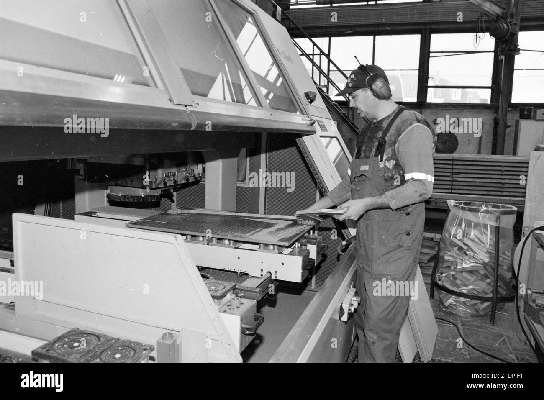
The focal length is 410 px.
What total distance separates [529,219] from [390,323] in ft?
8.59

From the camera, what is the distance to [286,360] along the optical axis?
1.24 metres

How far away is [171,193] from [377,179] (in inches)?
49.9

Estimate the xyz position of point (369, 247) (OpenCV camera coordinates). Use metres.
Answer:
(0.50, 0.25, 2.10)

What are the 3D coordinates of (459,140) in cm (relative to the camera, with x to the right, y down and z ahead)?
(432, -136, 939)

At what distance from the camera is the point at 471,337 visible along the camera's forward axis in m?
3.45

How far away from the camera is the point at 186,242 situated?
1.90 m

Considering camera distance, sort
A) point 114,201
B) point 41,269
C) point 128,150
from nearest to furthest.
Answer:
point 41,269
point 128,150
point 114,201

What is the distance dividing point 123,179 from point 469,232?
318 centimetres

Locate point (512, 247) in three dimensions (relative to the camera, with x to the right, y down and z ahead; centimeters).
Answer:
(228, 45, 386)

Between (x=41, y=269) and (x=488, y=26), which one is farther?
(x=488, y=26)

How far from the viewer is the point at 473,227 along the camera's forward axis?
12.5 feet

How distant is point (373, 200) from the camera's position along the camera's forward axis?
1.94m

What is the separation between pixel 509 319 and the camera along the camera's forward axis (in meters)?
3.74

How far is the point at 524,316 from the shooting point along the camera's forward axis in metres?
3.19

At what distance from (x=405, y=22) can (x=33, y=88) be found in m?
9.73

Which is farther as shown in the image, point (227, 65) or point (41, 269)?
point (227, 65)

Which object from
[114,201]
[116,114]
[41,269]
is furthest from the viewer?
[114,201]

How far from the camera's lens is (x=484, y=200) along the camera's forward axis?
17.1 feet

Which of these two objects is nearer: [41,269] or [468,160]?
[41,269]

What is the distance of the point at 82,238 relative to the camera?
1.18 meters

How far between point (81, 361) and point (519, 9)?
28.9 ft

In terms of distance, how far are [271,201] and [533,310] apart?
2145mm
